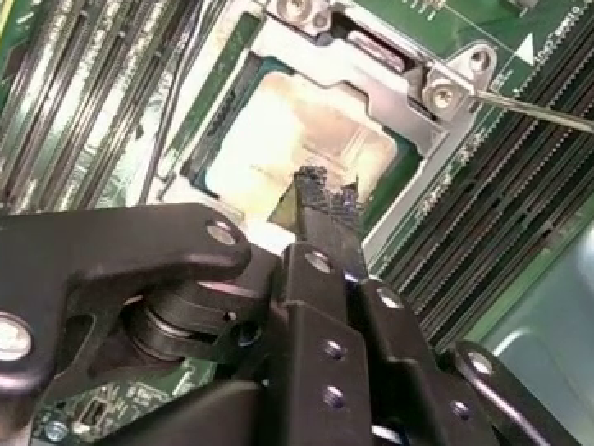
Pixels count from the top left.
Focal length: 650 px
Camera distance of the point at column 347, row 379?
(A) 180 mm (B) 88 mm
Answer: B
Of the point at column 266, row 43 and the point at column 481, row 222, is the latter farther from the camera?
(A) No (B) Yes
Answer: B
Which is nearest the camera out of the point at column 465, row 107 and the point at column 114, row 310?
(A) the point at column 465, row 107 (B) the point at column 114, row 310
Answer: B
What's the z-distance of the point at column 77, row 97 from the camera?
(A) 708 mm (B) 349 mm (C) 172 mm
Answer: C
Depth estimate for the point at column 176, row 110, please.
(A) 309 mm (B) 177 mm
Answer: B
